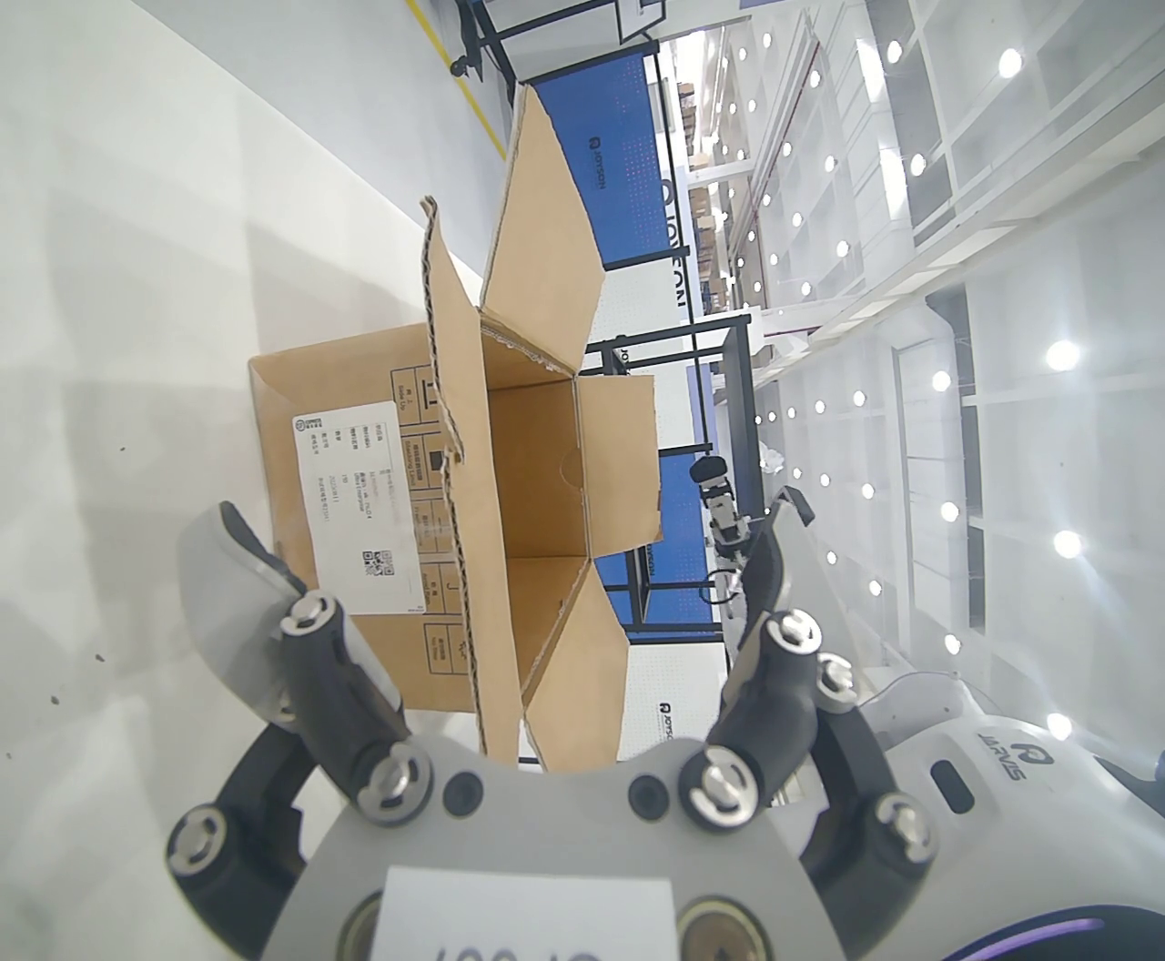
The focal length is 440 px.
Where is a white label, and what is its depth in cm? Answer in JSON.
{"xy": [353, 481], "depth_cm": 26.5}
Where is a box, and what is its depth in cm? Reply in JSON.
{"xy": [450, 421], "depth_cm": 12.4}
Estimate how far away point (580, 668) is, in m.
0.353
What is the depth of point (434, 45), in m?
1.989
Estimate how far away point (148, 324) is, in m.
0.220
